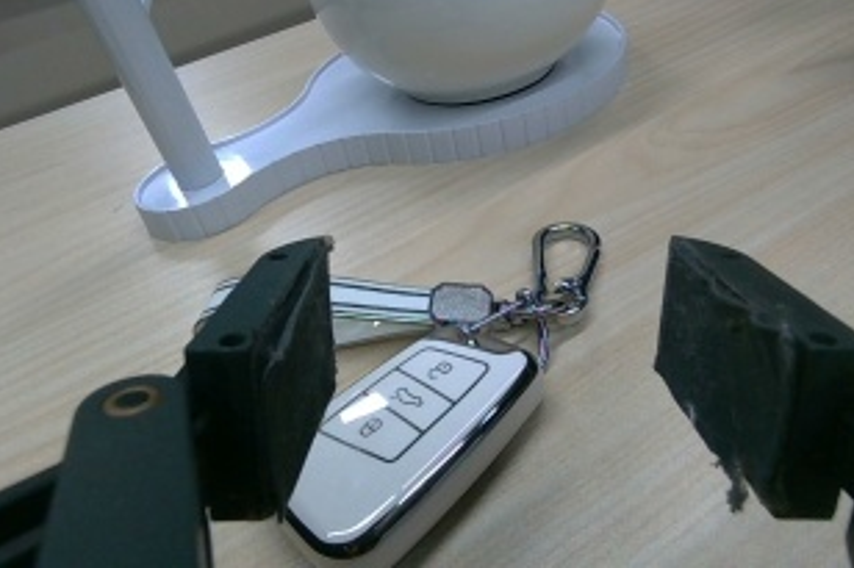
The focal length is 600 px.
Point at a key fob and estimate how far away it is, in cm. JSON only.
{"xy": [422, 422], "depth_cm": 13.7}
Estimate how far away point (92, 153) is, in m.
0.348
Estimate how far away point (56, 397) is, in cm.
18.9
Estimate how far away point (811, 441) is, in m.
0.069
